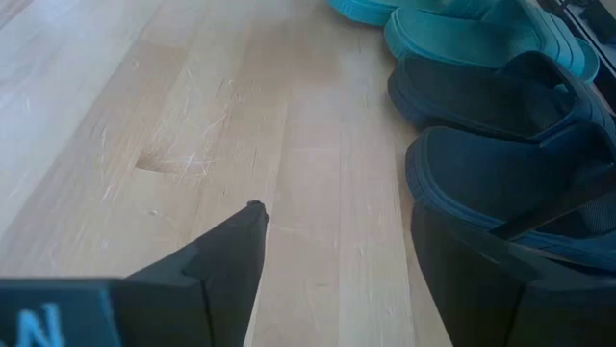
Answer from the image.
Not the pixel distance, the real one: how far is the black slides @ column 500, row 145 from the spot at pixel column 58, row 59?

36.7 cm

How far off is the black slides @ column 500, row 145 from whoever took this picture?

25.6 cm

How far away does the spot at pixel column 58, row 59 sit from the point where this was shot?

24.8 cm

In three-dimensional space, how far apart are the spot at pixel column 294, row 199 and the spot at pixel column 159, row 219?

8.8 cm

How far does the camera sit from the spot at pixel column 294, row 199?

22.0 cm

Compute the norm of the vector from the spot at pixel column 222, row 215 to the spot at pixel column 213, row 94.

11.1 cm

